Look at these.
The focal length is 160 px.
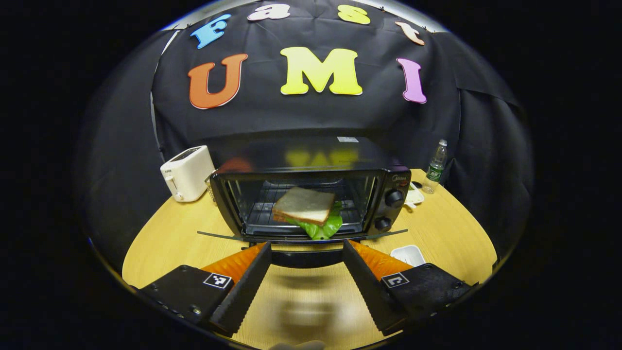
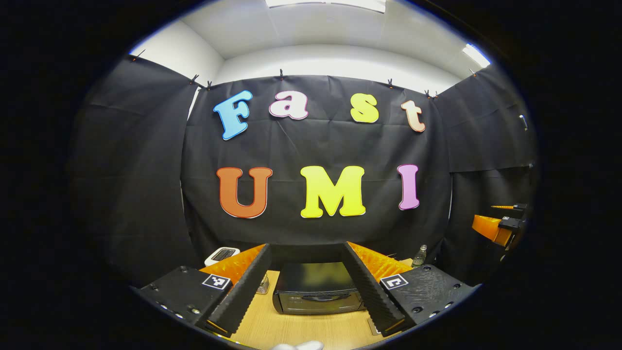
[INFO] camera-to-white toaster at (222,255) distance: 51.4 centimetres.
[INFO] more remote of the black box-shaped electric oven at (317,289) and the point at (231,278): The black box-shaped electric oven at (317,289).
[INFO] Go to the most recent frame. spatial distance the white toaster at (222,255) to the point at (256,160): 53.0 centimetres.
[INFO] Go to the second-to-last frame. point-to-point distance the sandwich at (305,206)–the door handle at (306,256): 13.9 centimetres.
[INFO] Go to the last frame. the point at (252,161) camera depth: 71.8 centimetres.
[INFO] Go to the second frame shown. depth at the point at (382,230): 69.7 centimetres.
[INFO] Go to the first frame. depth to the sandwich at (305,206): 27.8 centimetres.
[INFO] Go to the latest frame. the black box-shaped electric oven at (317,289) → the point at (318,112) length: 85.9 centimetres.
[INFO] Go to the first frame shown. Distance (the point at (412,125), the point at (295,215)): 67.8 centimetres.
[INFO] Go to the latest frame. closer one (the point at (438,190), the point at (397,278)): The point at (397,278).
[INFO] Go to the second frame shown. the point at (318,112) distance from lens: 74.9 centimetres.
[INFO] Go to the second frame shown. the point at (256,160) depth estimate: 72.0 centimetres.
